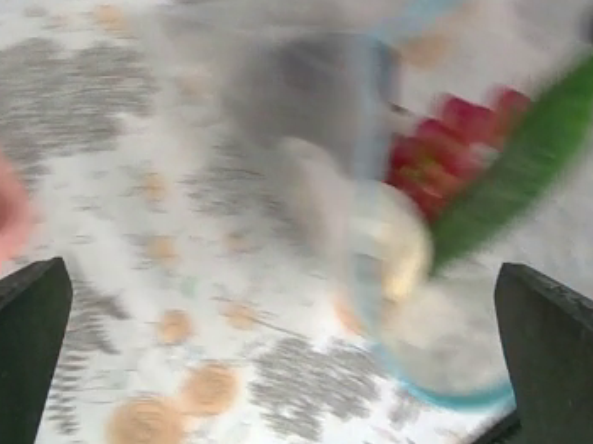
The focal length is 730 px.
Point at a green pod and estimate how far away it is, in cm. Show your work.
Pixel: (543, 146)
Opposite edges: (501, 148), (548, 187)
Size in pixels = sqrt((548 - 501)**2 + (187 - 148)**2) = 61 px
True size ~ 2.2 cm
Distance = focal length * true size / size in pixels = 730 * 2.2 / 61 = 26.3 cm
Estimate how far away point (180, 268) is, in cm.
40.2
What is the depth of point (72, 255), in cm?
38.4
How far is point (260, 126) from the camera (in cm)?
42.7
